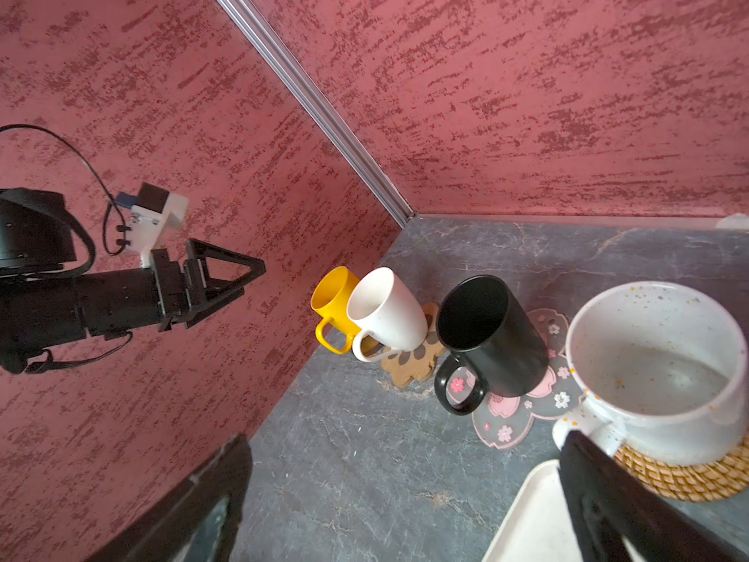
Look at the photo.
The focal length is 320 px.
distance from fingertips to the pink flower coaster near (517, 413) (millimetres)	267
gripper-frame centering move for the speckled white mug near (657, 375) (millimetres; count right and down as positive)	(211, 98)
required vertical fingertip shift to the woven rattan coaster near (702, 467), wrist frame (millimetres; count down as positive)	122
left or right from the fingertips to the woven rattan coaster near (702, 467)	right
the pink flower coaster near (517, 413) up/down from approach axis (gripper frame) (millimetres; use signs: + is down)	174
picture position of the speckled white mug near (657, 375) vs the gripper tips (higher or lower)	higher
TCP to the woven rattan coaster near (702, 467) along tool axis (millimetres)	73
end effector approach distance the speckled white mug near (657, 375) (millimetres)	129
